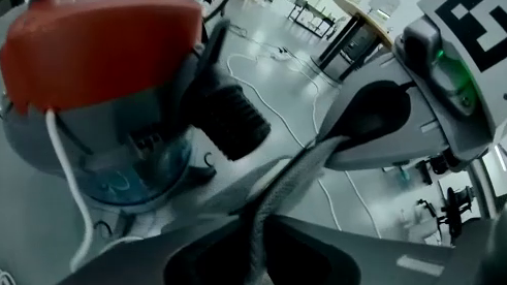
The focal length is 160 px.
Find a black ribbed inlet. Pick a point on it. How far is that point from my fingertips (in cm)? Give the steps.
Where the fingertips would meet: at (265, 212), depth ≈ 11.0 cm
Black ribbed inlet: at (226, 116), depth ≈ 11.9 cm
Ahead = object depth − fingertip depth = 11.9 − 11.0 = 0.9 cm
Right of the fingertips ≈ -3.0 cm
Down from the fingertips ≈ -7.2 cm
Straight-line distance = √(ahead² + right² + down²) = √(0.9² + (-3.0)² + (-7.2)²) = 7.9 cm
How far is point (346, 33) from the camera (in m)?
1.404
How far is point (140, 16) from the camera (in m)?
0.070
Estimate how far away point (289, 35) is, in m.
2.050
